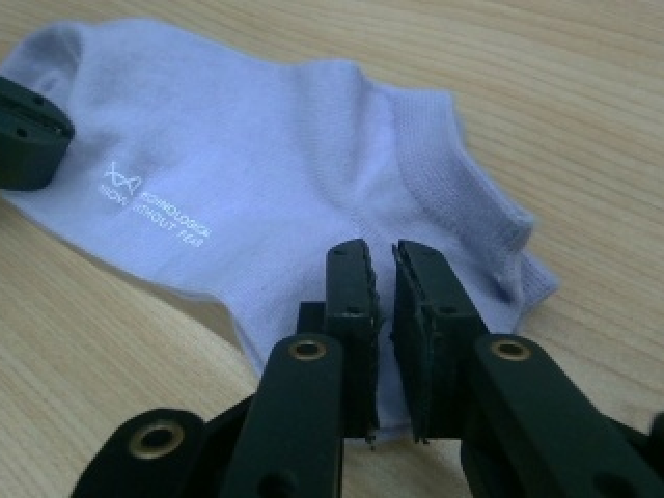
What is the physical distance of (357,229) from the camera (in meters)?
0.11

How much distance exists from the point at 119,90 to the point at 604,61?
16.4 centimetres

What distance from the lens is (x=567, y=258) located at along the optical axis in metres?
0.12

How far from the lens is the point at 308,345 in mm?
70

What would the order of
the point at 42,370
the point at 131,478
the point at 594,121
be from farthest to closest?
the point at 594,121, the point at 42,370, the point at 131,478

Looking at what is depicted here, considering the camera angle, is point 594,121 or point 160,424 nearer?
point 160,424

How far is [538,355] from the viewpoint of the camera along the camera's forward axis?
0.07m

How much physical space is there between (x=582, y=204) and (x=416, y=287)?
7.4cm

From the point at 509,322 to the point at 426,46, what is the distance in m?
0.11

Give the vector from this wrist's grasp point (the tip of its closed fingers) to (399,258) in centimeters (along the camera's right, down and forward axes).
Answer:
(0.2, -0.5, -2.1)

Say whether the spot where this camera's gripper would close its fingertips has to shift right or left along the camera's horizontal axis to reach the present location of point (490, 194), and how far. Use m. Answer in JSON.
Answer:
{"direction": "right", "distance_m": 0.022}

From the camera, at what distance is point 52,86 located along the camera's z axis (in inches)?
6.35

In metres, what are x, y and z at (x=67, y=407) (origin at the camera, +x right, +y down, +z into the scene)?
(-0.066, 0.040, 0.113)

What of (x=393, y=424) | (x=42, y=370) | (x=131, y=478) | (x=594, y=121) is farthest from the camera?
(x=594, y=121)

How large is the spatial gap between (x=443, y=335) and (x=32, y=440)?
4.07 inches

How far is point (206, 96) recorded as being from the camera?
15.1 cm

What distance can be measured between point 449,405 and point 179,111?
0.12 meters

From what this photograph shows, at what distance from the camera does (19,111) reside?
0.13 metres

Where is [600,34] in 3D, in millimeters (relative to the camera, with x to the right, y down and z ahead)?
(95, -76, 156)

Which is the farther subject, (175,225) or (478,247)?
(175,225)

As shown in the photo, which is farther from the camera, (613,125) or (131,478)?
(613,125)

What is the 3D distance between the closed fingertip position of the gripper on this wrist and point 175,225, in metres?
0.05

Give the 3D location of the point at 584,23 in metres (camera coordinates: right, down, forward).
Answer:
(0.091, -0.082, 0.160)

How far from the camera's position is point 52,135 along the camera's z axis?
0.443 ft

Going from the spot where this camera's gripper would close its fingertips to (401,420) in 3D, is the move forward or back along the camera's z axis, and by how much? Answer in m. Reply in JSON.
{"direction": "back", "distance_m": 0.024}

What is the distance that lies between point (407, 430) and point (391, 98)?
0.09 meters

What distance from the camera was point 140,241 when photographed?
0.12 metres
